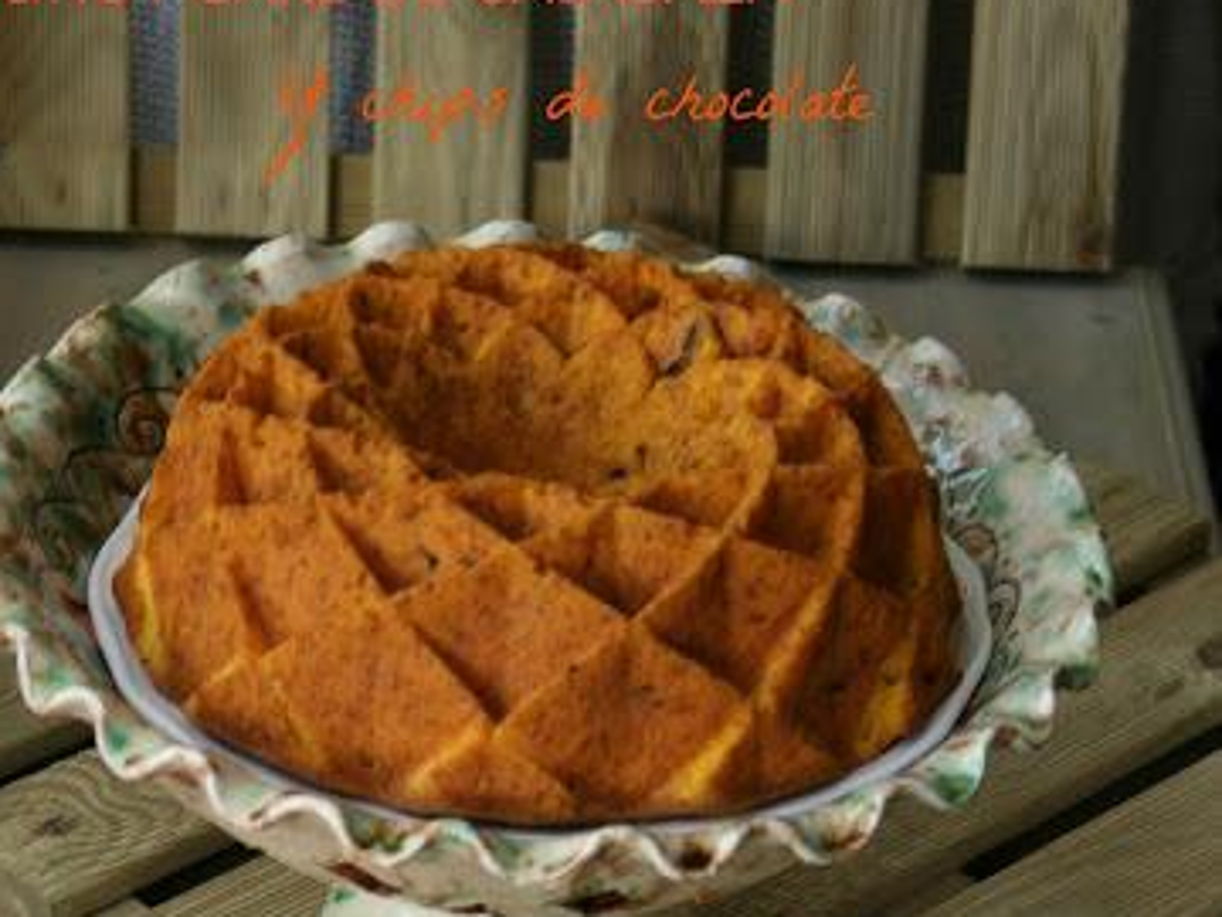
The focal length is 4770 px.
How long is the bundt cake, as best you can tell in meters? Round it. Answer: 0.2 metres
